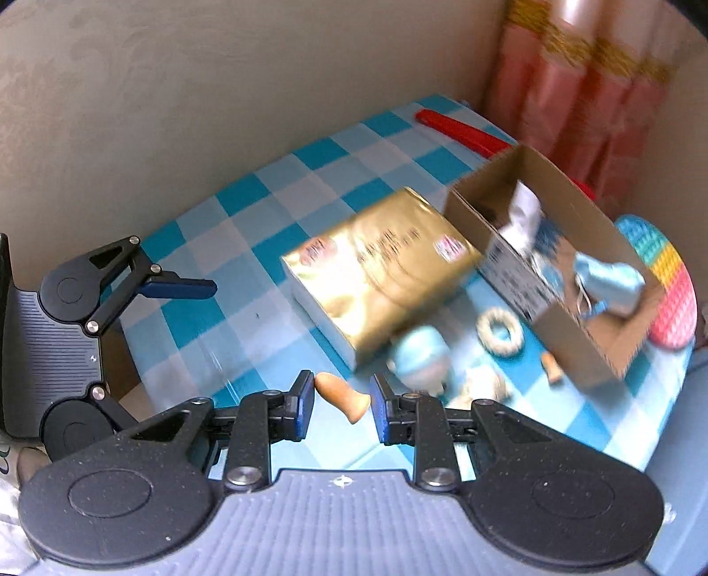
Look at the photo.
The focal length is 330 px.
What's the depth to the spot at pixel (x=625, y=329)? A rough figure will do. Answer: Approx. 250 mm
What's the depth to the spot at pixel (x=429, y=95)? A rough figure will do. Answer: Approx. 450 mm
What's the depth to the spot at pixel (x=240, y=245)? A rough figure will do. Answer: Approx. 331 mm
